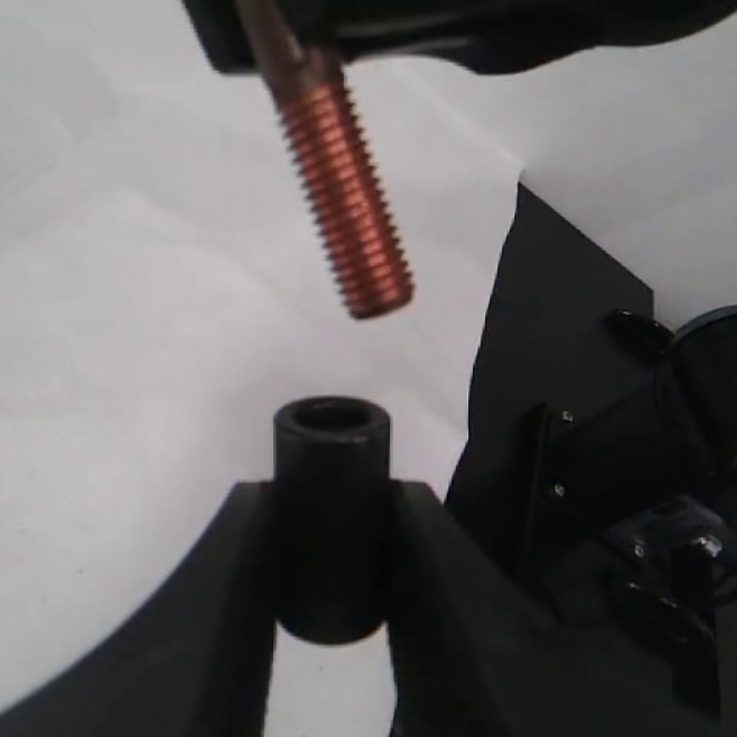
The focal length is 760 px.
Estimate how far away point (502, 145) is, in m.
0.709
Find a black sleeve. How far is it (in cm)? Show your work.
Pixel: (327, 462)
Endpoints: (331, 396), (331, 644)
Apparent span = 644 - 396 = 248 px
Real span ≈ 3.6 cm
Depth = focal length * real span / apparent span = 760 * 3.6 / 248 = 11.0 cm
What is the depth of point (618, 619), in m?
0.458
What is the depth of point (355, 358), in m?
0.471
